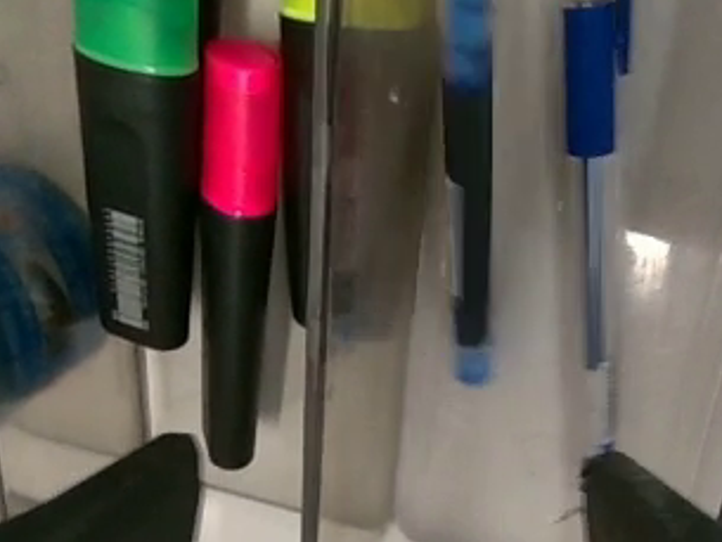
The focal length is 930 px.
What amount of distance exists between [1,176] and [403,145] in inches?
4.13

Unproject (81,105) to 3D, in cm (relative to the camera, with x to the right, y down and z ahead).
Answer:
(-5.9, -3.5, 20.6)

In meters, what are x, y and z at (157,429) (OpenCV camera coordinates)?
(-0.060, 0.047, 0.275)

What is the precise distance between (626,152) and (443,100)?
0.040 m

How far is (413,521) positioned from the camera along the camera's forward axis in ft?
0.837

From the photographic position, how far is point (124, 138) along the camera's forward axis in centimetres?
20.6

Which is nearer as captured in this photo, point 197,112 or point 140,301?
point 197,112

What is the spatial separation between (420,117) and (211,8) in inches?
1.97

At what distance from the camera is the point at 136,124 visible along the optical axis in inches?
7.98

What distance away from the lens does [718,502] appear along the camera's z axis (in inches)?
8.66

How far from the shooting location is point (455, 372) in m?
0.232

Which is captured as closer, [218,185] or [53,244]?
[218,185]

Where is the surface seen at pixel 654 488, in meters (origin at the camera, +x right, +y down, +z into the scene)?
(0.038, 0.028, 0.116)

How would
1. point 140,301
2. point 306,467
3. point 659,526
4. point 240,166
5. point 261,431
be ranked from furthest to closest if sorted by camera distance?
point 261,431
point 140,301
point 240,166
point 306,467
point 659,526

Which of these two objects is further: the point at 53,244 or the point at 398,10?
the point at 53,244

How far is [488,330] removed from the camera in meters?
0.223

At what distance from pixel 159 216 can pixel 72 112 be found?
4.9cm

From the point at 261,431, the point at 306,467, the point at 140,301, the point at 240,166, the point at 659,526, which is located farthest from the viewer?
the point at 261,431

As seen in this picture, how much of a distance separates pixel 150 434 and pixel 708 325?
6.38 inches

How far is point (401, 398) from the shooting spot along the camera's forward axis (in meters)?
0.241

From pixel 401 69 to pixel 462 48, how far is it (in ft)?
0.044

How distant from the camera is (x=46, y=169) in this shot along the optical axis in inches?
9.79

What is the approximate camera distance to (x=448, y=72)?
197 millimetres
